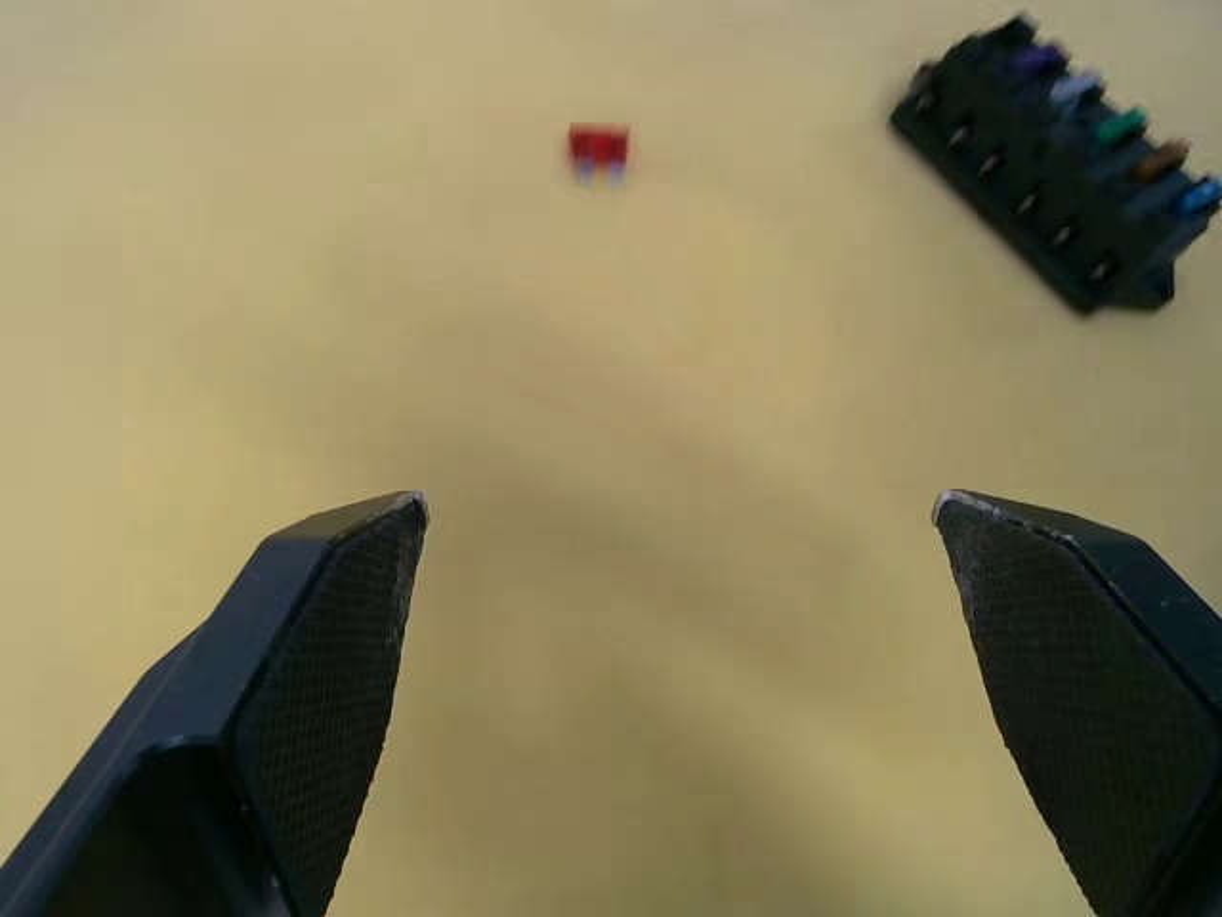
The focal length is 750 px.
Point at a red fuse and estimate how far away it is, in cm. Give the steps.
Location: (596, 148)
Opposite edges: (569, 149), (627, 149)
Span in pixels = 627 - 569 = 58 px
Physical span ≈ 1.8 cm
Distance = focal length * physical span / span in pixels = 750 * 1.8 / 58 = 23.3 cm
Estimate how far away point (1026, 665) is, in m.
0.081
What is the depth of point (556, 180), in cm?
23.2
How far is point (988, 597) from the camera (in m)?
0.090
